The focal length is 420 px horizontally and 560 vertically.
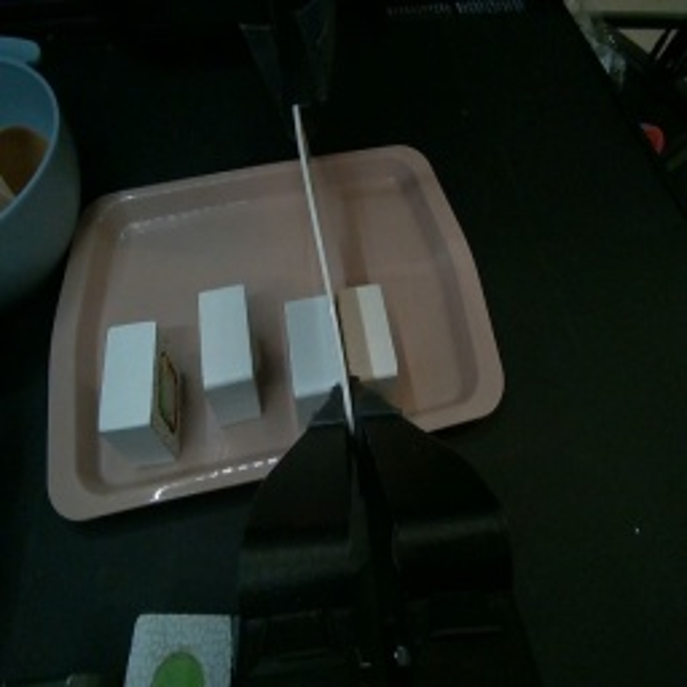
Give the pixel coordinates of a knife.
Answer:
(315, 226)

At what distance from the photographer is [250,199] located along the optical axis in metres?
0.251

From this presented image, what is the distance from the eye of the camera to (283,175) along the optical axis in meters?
0.249

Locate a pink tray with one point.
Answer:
(430,216)

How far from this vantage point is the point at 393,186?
10.17 inches
